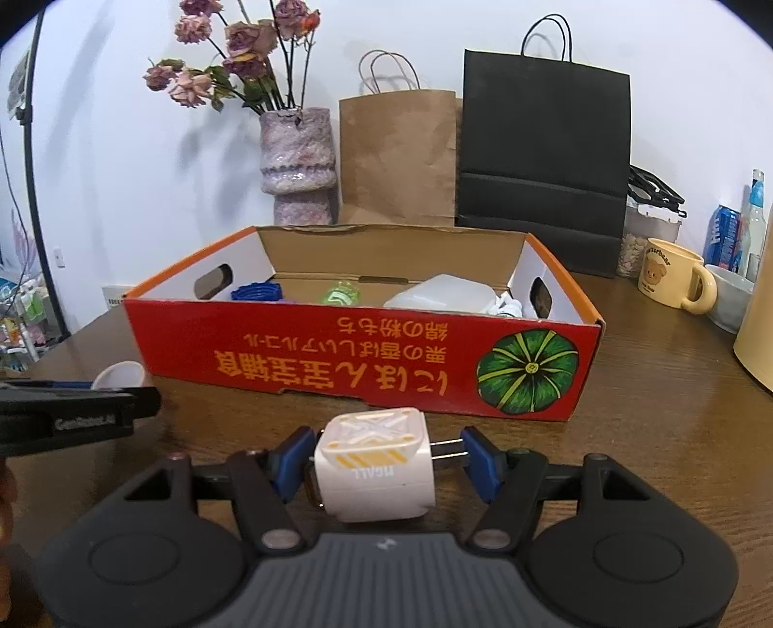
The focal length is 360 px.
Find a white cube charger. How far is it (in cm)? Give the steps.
Position in the image: (374, 462)
Opposite edges: (313, 469), (432, 461)
Size in pixels = sqrt((432 - 313)^2 + (469 - 461)^2) = 119 px
Physical size: about 4.0 cm
Distance from the camera = focal length * physical size / size in pixels = 360 * 4.0 / 119 = 12.1 cm
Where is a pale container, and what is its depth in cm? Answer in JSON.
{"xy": [442, 292], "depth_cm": 27.2}
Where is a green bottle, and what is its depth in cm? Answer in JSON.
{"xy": [341, 292], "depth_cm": 31.4}
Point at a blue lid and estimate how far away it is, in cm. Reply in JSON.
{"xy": [255, 291], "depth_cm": 35.6}
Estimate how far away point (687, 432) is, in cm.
19.1
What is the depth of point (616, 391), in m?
0.239
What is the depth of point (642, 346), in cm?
29.6
